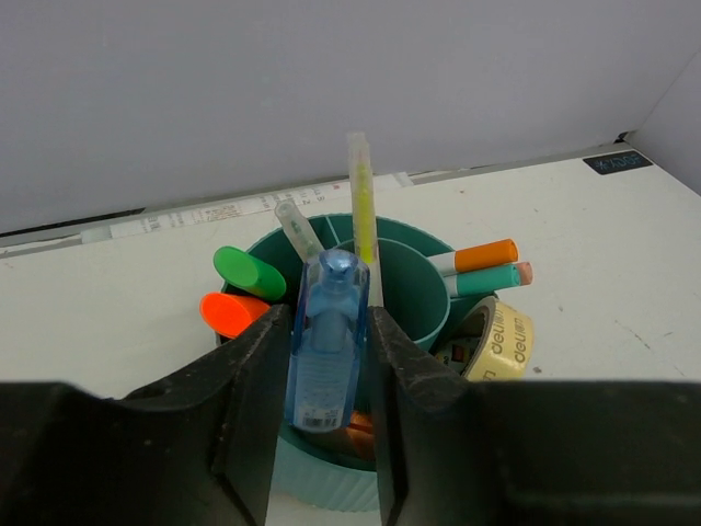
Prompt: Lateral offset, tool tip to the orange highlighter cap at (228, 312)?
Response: 1.7 in left

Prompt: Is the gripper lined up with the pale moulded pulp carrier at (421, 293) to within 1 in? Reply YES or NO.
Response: not visible

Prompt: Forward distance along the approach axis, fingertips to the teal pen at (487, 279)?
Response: 2.0 in

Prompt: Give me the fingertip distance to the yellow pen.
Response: 2.3 in

